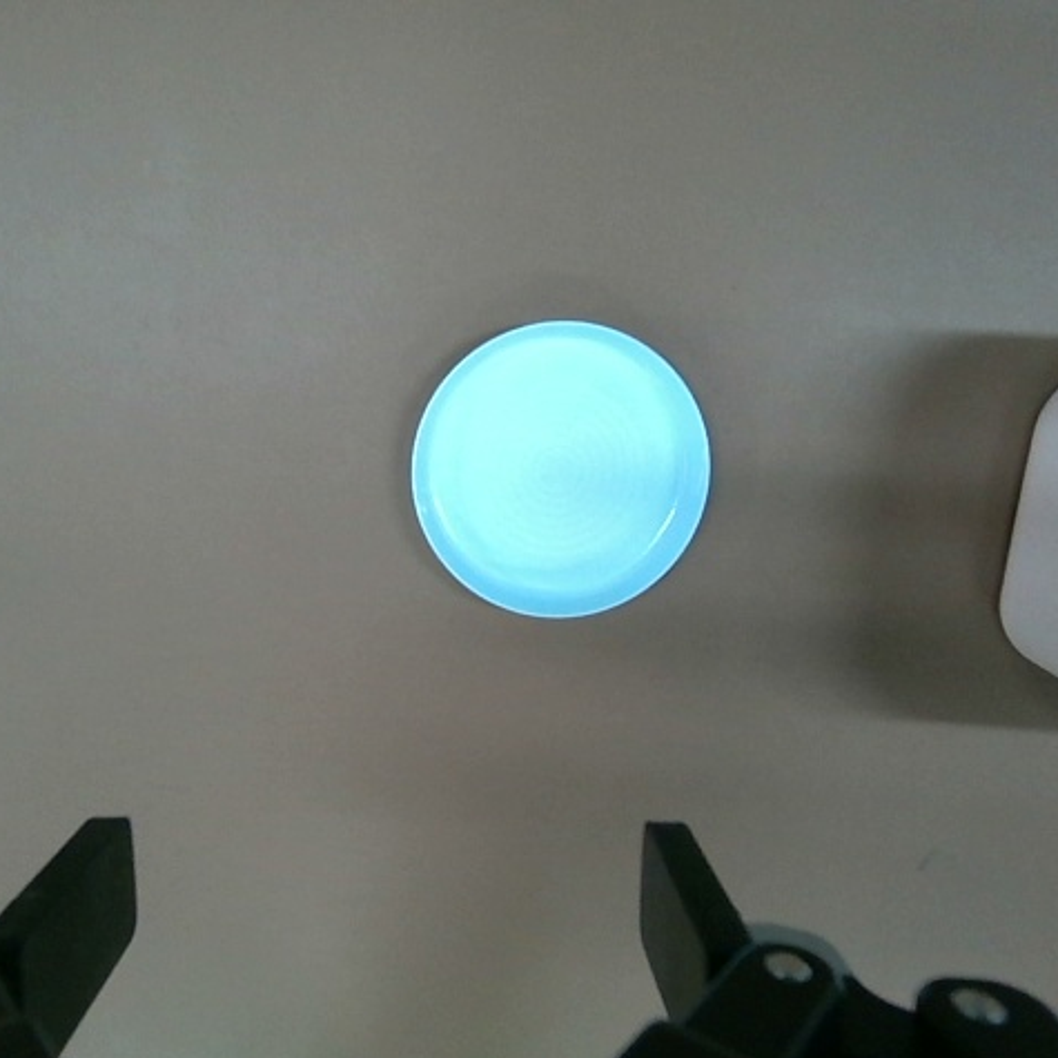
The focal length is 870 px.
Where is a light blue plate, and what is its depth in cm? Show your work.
Position in the image: (560, 444)
Edge pixels: (413, 468), (709, 468)
Size in pixels = 709 - 413 = 296 px
Actual size ~ 18.5 cm
Distance from the camera = focal length * actual size / size in pixels = 870 * 18.5 / 296 = 54.4 cm
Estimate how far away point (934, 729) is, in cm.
58.5
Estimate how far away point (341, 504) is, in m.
0.563
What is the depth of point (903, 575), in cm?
56.5
